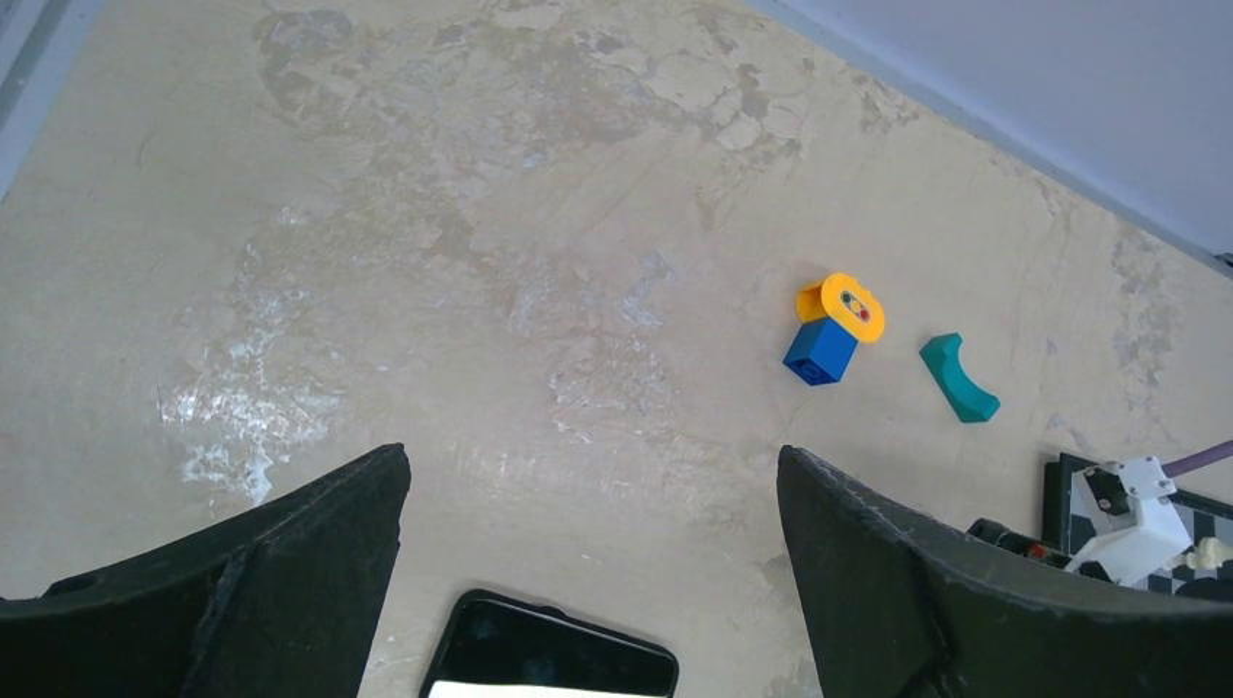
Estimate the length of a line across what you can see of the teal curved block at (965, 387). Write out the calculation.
True size ≈ 8.2 cm
Edges: (935, 336), (986, 421)
Size in pixels = √((986 − 935)² + (421 − 336)²) = 99 px
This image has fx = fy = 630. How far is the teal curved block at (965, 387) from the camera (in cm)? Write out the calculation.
Depth = focal length × true size / size in pixels = 630 × 8.2 / 99 = 52.2 cm
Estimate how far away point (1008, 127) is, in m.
0.61
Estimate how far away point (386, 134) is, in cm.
38.9
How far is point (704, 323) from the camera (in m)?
0.45
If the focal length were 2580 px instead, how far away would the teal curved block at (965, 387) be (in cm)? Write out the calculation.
Depth = focal length × true size / size in pixels = 2580 × 8.2 / 99 = 213.7 cm
